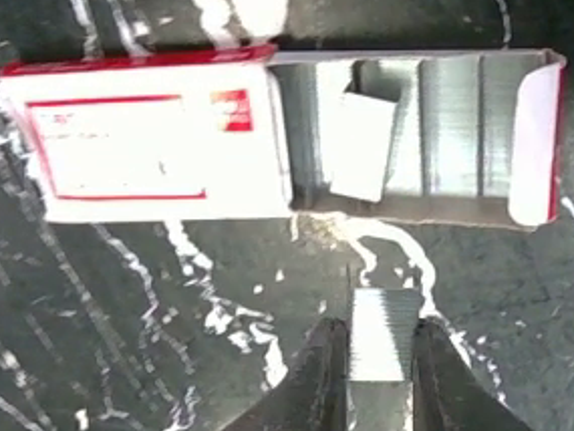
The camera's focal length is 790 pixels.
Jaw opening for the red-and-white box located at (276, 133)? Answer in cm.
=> The width of the red-and-white box located at (276, 133) is 3.9 centimeters.
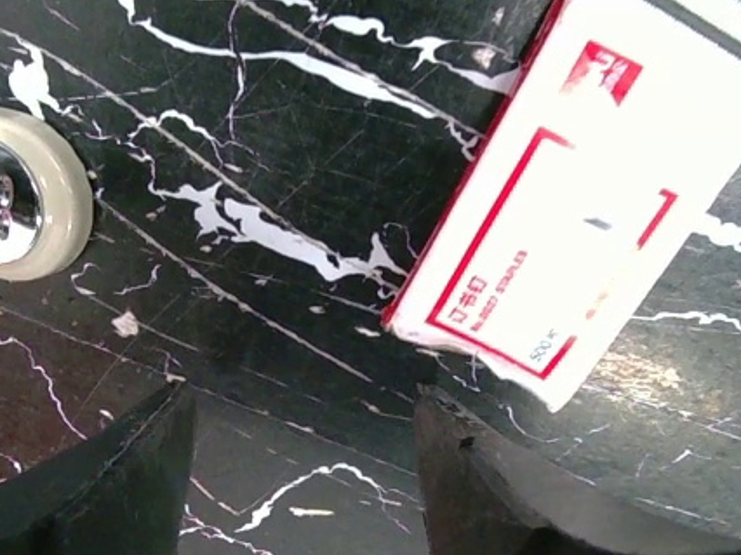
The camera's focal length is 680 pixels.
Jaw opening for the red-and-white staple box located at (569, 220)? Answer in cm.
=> The width of the red-and-white staple box located at (569, 220) is 3.9 centimeters.
